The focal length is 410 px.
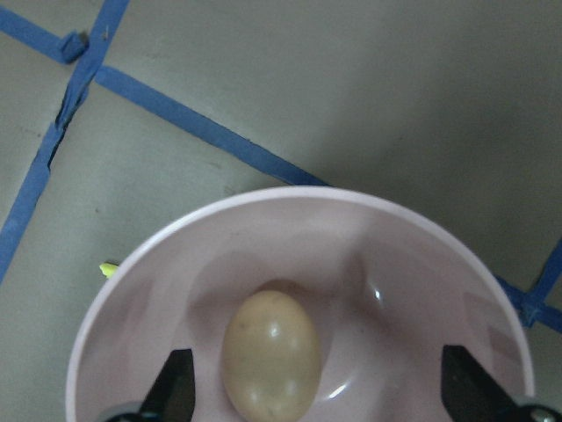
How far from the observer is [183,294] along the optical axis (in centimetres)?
17.7

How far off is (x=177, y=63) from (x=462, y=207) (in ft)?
0.48

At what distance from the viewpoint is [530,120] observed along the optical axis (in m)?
0.19

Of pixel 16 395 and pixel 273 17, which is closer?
pixel 273 17

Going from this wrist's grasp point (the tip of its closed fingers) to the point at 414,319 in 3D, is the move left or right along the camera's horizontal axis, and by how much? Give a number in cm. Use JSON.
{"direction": "right", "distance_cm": 4.2}

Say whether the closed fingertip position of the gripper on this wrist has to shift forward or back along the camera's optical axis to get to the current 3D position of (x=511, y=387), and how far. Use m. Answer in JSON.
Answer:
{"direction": "back", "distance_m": 0.027}

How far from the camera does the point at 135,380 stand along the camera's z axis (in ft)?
0.52

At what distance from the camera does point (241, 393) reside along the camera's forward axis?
0.17 meters

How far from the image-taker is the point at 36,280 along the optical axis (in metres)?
0.20

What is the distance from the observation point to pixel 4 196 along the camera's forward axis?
0.623 feet

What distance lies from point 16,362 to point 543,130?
0.910ft

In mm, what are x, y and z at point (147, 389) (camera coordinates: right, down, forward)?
(-56, 72, 166)

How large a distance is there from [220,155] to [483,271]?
0.12 metres

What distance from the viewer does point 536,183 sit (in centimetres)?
19.1

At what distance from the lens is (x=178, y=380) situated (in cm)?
12.6

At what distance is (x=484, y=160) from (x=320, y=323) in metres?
0.11

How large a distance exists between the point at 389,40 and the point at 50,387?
0.766ft

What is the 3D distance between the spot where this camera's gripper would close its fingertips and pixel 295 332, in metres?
0.01

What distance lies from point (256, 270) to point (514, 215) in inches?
4.89

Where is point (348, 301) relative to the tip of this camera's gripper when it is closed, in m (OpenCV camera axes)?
(0.018, -0.016, 0.029)

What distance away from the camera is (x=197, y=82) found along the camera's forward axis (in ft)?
0.60

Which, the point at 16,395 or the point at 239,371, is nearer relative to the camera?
the point at 239,371

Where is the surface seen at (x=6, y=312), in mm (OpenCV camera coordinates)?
(-135, 49, 198)

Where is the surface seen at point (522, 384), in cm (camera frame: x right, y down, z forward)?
(7.6, 5.5, 12.9)
